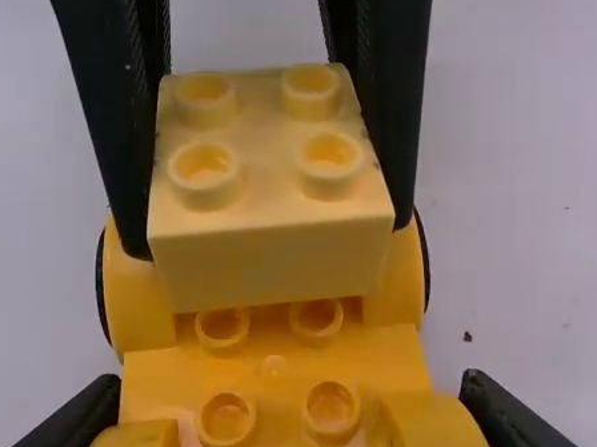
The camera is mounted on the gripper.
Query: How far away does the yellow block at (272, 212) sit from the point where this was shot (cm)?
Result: 7.0
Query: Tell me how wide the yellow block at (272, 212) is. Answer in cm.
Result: 3.2
